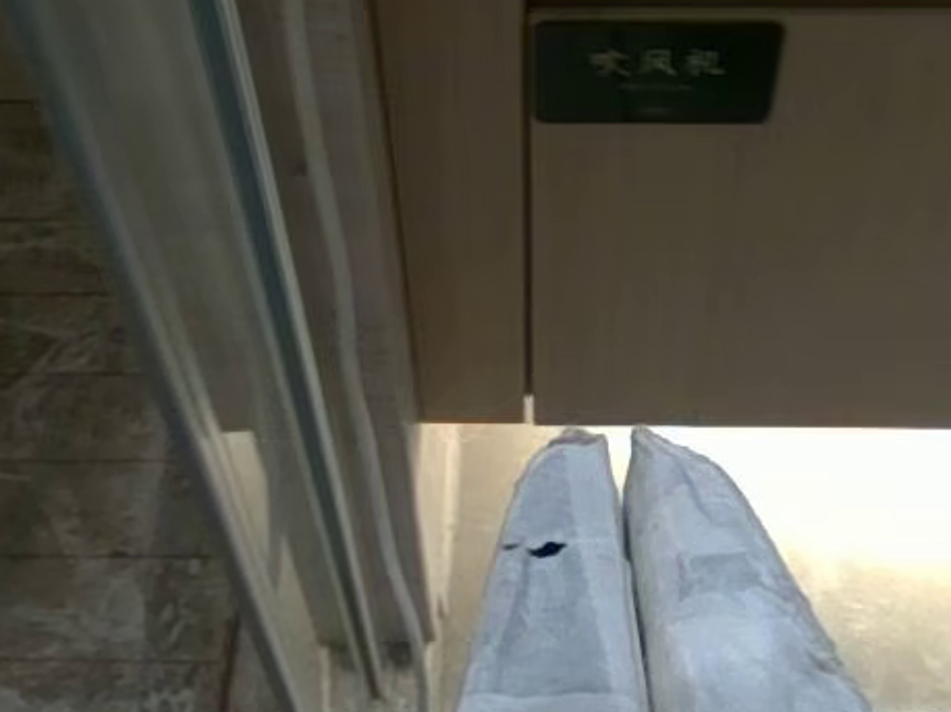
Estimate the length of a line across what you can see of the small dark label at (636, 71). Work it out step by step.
True size ≈ 9.2 cm
Opposite edges: (532, 71), (775, 71)
Apparent size = 775 - 532 = 243 px
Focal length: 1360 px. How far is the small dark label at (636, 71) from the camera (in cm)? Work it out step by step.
Distance from the camera = focal length × true size / apparent size = 1360 × 9.2 / 243 = 51.5 cm
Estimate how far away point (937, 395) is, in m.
0.669
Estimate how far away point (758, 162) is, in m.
0.553
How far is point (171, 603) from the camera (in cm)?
84.1
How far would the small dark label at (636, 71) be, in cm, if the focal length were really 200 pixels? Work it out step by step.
Distance from the camera = focal length × true size / apparent size = 200 × 9.2 / 243 = 7.6 cm
